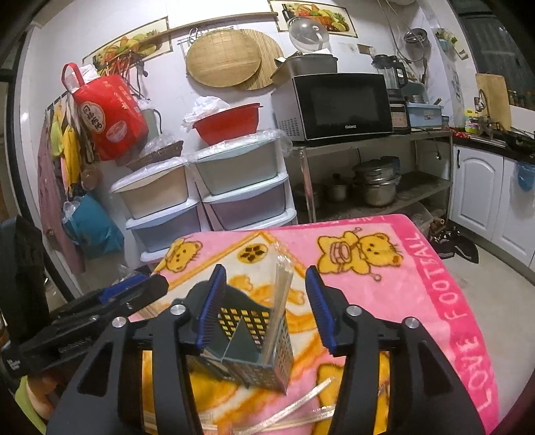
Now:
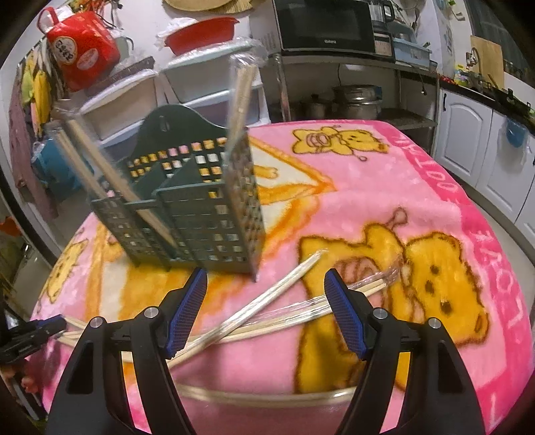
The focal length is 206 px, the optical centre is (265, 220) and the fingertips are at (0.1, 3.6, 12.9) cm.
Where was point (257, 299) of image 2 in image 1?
[286, 408]
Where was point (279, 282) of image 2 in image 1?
[301, 398]
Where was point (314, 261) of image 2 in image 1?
[327, 383]
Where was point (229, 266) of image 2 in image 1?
[268, 387]
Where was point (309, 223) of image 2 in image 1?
[327, 352]
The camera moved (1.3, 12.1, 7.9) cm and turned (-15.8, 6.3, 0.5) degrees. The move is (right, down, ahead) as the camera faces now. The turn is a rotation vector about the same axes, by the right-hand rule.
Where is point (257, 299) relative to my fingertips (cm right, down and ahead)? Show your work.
In image 1: (286, 408)
Lens distortion: too large to triangulate
Estimated depth ≈ 16.8 cm
Right of the camera ≈ -0.7 cm
Down from the camera ≈ 6.8 cm
From the fingertips = (right, down, depth) - fingertips = (-0.7, 6.8, 16.8) - (0.1, 3.6, 12.9) = (-0.8, 3.2, 3.9) cm
Between the fingers? no
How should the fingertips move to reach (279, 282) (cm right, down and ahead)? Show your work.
In image 1: (301, 398)
Lens distortion: too large to triangulate
Estimated depth ≈ 17.9 cm
Right of the camera ≈ 1.2 cm
Down from the camera ≈ 5.7 cm
From the fingertips = (right, down, depth) - fingertips = (1.2, 5.7, 17.9) - (0.1, 3.6, 12.9) = (1.1, 2.1, 5.0) cm
Between the fingers? no
